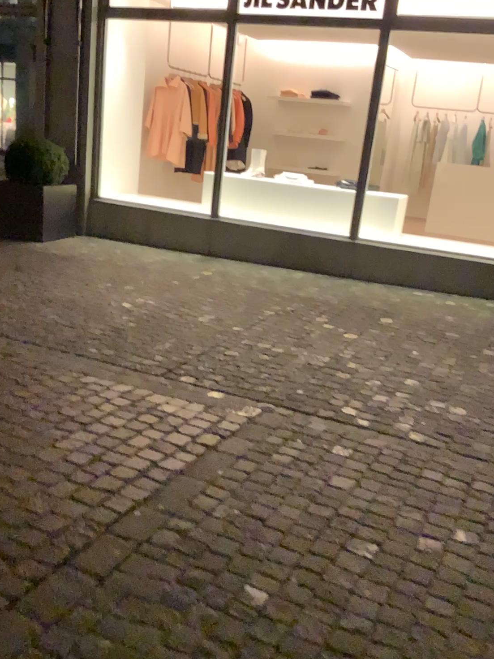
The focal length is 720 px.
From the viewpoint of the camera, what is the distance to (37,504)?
2562 mm

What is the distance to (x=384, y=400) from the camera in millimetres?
3960

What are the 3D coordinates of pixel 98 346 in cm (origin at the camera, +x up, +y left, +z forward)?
(-11, 92, 442)

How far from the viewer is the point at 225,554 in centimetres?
237

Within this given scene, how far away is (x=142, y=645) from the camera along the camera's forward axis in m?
1.92

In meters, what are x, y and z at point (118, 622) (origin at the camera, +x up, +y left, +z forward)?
(-0.82, 0.36, 2.00)

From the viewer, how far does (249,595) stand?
2174 mm

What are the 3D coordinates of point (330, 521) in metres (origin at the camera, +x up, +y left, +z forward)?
(-0.71, -0.31, 2.65)

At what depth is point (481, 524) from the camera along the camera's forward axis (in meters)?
2.74

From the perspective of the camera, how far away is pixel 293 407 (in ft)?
12.3

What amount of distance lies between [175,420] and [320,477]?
0.79 meters

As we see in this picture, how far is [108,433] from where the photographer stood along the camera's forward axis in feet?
10.5

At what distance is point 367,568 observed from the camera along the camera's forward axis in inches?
93.2
